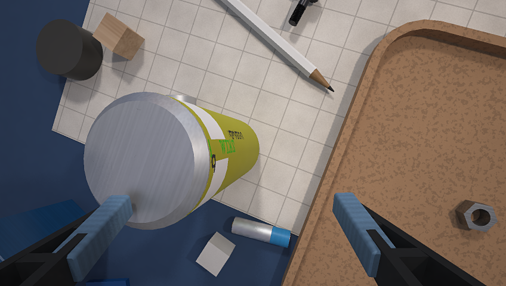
How far forward along the tool axis does the bolt sit relative to the gripper's fingertips, in centimetres? Use a full sentence. Answer: The axial distance from the jaws to the bolt is 14.4 cm.
How far must you still advance to be level with the block seen at (118, 37), in centimetres? Use a full sentence. Answer: To be level with the block seen at (118, 37), the gripper must still advance 15.5 cm.
Would the gripper have to move left or right to meet the can? Use a full sentence. Answer: Horizontally, the can is offset from the gripper to the left.
What move in the plane at right angles to the fingers makes the tool tip face the block seen at (118, 37) head-on, in centimetres? Use a full sentence. Answer: Lining up the fingers on the block seen at (118, 37) means moving them 10.8 cm left and 6.9 cm up.
How far from the tips of my gripper is the cube seen at (215, 254), in centimetres? Use a full sentence. Answer: The straight-line distance between the gripper tips and the cube seen at (215, 254) is 13.8 cm.
How much farther forward along the gripper's axis is the pencil than the fingertips, in centimetres? Use a full sentence. Answer: The remaining forward travel before the fingers are even with the pencil is 14.2 cm.
Could you work out how far sideways the hand must move to line up with the pencil, in centimetres? Use a full sentence. Answer: Taken left-right from the claw, the pencil is located 3.0 cm right.
